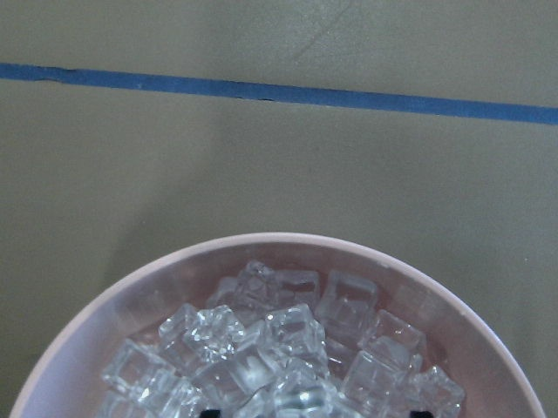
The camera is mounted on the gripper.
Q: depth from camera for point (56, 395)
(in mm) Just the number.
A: 158
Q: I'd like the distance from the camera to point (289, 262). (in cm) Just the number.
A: 18.7
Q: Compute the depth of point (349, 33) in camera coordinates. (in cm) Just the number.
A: 24.6
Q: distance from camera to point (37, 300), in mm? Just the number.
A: 244
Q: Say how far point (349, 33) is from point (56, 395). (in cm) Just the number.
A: 23.9
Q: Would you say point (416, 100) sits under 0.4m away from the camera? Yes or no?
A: yes
